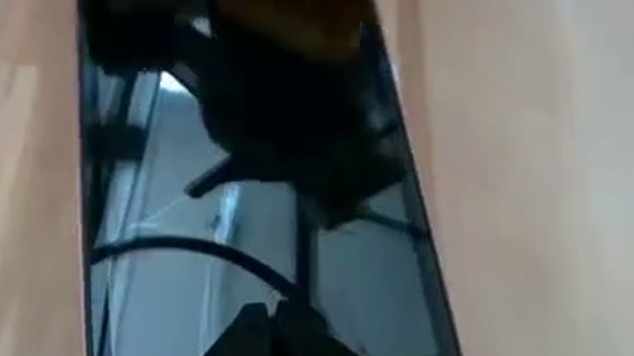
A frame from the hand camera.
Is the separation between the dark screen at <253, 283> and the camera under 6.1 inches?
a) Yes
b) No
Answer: a
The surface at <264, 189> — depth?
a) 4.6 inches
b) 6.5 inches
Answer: a
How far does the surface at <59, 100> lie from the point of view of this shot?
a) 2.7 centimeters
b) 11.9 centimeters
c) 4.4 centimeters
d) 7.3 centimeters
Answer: b
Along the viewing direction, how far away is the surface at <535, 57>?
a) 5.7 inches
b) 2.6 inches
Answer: a
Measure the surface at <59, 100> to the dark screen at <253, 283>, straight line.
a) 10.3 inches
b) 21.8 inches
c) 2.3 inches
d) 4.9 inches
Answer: c
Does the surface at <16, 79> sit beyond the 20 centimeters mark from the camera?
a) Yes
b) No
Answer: b
